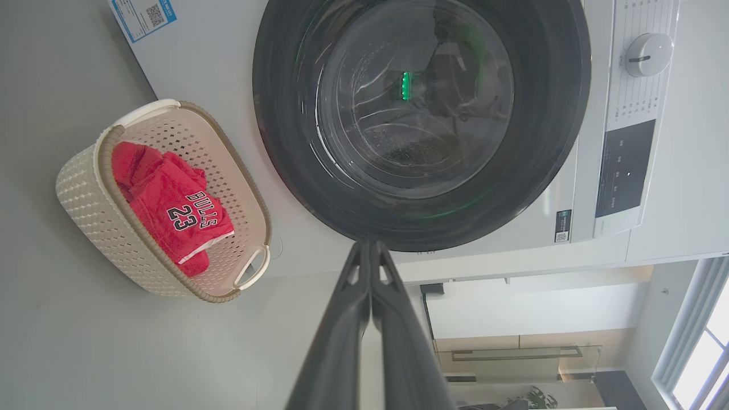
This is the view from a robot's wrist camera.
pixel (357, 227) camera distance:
44.5 cm
